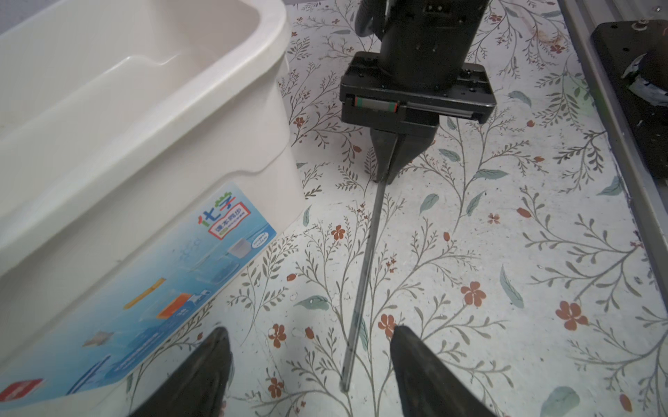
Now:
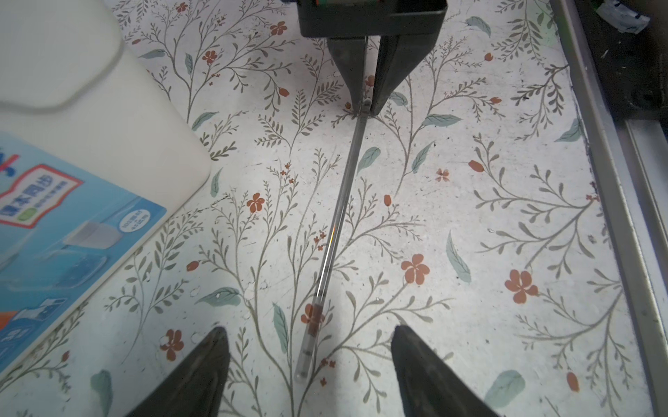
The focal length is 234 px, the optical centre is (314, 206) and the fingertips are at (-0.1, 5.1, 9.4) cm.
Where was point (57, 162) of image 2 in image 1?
[246, 201]
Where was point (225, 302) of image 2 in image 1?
[317, 307]
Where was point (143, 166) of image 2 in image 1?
[277, 203]
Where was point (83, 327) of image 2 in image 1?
[211, 316]
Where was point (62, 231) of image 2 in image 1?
[230, 243]
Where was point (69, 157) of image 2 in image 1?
[251, 199]
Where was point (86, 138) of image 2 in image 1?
[262, 187]
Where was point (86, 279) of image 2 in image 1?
[224, 279]
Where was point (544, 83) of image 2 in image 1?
[583, 146]
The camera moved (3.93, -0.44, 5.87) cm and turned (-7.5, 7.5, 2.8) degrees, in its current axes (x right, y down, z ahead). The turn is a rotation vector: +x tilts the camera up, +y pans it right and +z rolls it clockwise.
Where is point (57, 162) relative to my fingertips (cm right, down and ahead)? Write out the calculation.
Match in image 1: (246, 201)
Lens distortion: small
Corrected for the turn = (246, 201) rotated by (7.5, -7.5, -2.8) degrees = (209, 173)
Shift in x = 209 - 57 = 152 px
Pixels from centre = 209 - 314 = -105 px
Depth = (focal length * move right - pixels from centre * move ahead) / shift = (234 * 3.93 - (-105) * 5.87) / 152 = (919.62 - (-616.35)) / 152 = 1535.97 / 152 = 10.1 cm
Right of the camera = (x - centre x) * depth / focal length = (57 - 314) * 10.1 / 234 = -11.1 cm
Down from the camera = (y - centre y) * depth / focal length = (162 - 206) * 10.1 / 234 = -1.9 cm
From the fingertips = (right, down, depth) - fingertips = (-11.1, -1.9, 10.1) - (-0.1, 5.1, 9.4) = (-11.0, -7.0, 0.7) cm
Is that point where the fingertips would close? no
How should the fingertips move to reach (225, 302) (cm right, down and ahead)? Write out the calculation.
Match in image 1: (317, 307)
Lens distortion: small
Corrected for the turn = (317, 307) rotated by (7.5, -7.5, -2.8) degrees = (291, 273)
Shift in x = 291 - 225 = 66 px
Pixels from centre = 291 - 314 = -23 px
Depth = (focal length * move right - pixels from centre * move ahead) / shift = (234 * 3.93 - (-23) * 5.87) / 66 = (919.62 - (-135.01)) / 66 = 1054.63 / 66 = 16.0 cm
Right of the camera: about -6.1 cm
Down from the camera: about 6.2 cm
From the fingertips = (right, down, depth) - fingertips = (-6.1, 6.2, 16.0) - (-0.1, 5.1, 9.4) = (-6.0, 1.1, 6.6) cm
Is that point where the fingertips would close? no
